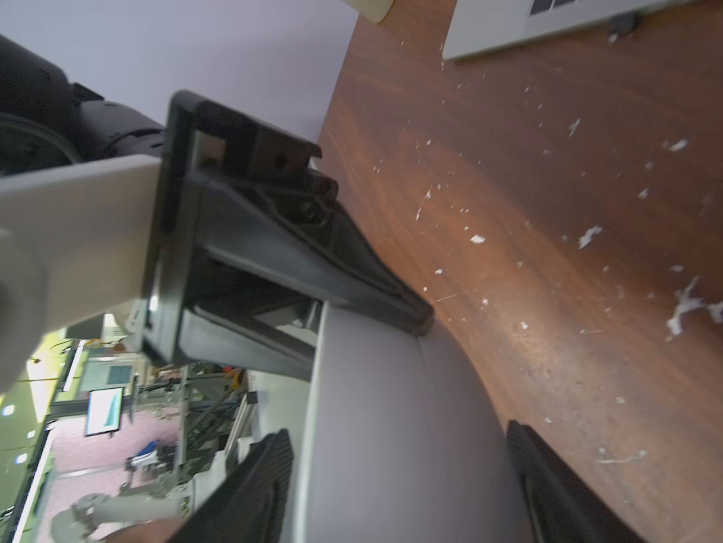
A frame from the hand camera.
(1) I want to know how far the surface at (356, 139) is from the camera.
Solution: 17.4 inches
(2) I'd like the distance from the camera to the surface at (585, 172).
Solution: 6.8 inches
(3) Compute the depth of the surface at (598, 281) in camera coordinates.
Solution: 6.4 inches
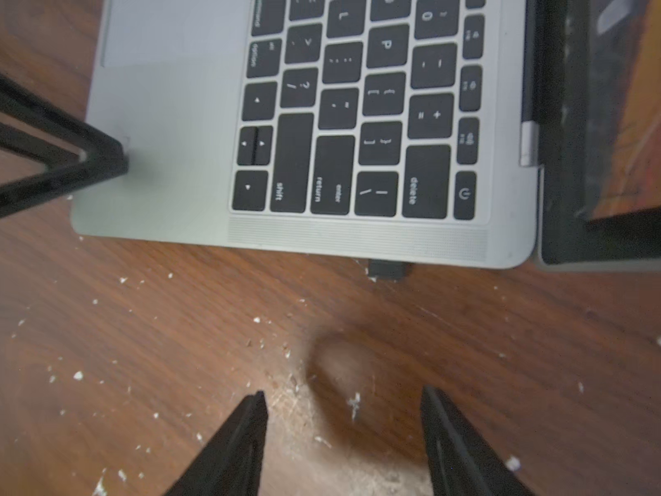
(4) I want to know how far the surface at (98, 157) is from the camera.
Solution: 5.3 inches
(5) I'd like the distance from the camera to the surface at (367, 370).
Solution: 4.4 inches
(6) Compute the depth of the surface at (650, 466) in camera coordinates.
Solution: 3.4 inches
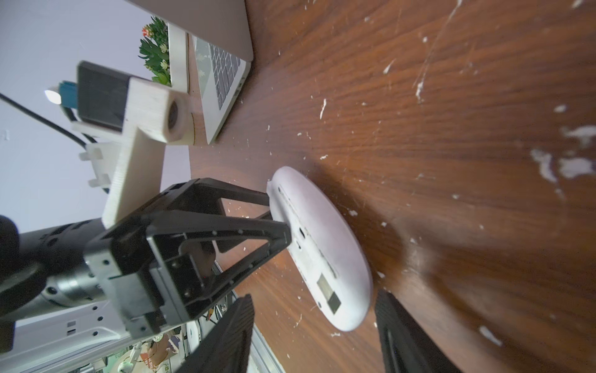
(7) I want to know how far the surface at (168, 236) is from the camera.
Solution: 4.9 inches
(8) I'd like the distance from the camera to the surface at (239, 148).
Solution: 11.0 inches
(9) Compute the depth of the surface at (269, 15) in camera coordinates.
Solution: 7.4 inches
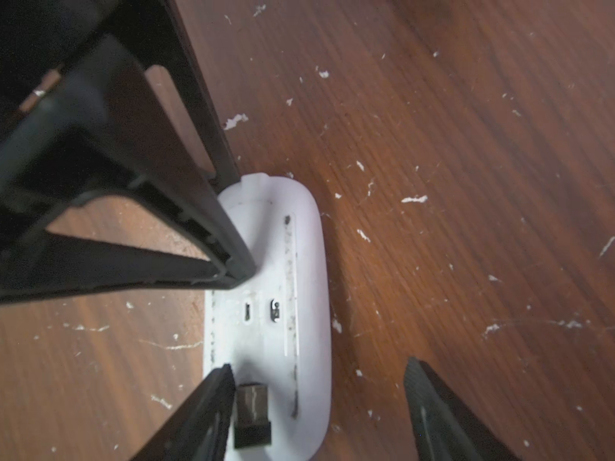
(10) I want to know how far the surface at (206, 330) is from the camera.
Solution: 4.3 inches
(11) I'd like the distance from the camera to the surface at (614, 153).
Solution: 4.9 inches
(12) Compute the depth of the surface at (472, 189) in camera coordinates.
Solution: 5.1 inches
